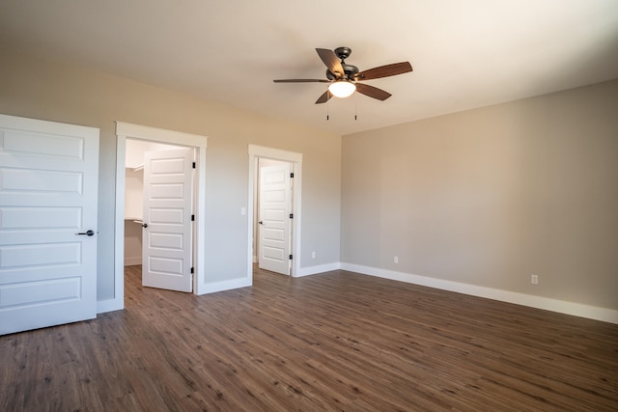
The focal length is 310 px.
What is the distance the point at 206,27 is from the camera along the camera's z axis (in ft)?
8.86

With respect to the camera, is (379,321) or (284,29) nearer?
(284,29)

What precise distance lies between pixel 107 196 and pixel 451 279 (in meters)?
4.99

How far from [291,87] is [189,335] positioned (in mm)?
3103

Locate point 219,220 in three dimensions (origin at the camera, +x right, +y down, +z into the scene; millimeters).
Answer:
(-1358, 220, 4719)

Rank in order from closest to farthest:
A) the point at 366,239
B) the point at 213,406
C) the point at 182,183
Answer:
the point at 213,406, the point at 182,183, the point at 366,239

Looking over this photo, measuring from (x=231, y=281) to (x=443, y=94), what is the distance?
161 inches

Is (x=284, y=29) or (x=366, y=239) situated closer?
(x=284, y=29)

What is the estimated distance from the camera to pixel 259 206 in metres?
7.03

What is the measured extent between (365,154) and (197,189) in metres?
3.27

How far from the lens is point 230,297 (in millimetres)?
4402

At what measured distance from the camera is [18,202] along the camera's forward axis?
10.2 ft

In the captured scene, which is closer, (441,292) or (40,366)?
(40,366)

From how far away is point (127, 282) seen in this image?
518 cm

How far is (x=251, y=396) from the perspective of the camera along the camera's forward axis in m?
2.14

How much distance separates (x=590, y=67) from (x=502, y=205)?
187 centimetres

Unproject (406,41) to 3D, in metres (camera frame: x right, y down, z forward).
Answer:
(0.90, -1.53, 2.88)

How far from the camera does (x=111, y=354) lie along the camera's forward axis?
270 centimetres

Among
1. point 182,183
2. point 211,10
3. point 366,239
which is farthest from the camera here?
point 366,239

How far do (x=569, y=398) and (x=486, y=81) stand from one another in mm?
3257

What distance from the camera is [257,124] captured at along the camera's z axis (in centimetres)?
515

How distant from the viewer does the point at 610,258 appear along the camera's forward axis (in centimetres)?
365

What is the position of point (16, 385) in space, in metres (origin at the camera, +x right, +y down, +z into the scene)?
(-2.09, 1.28, 2.21)
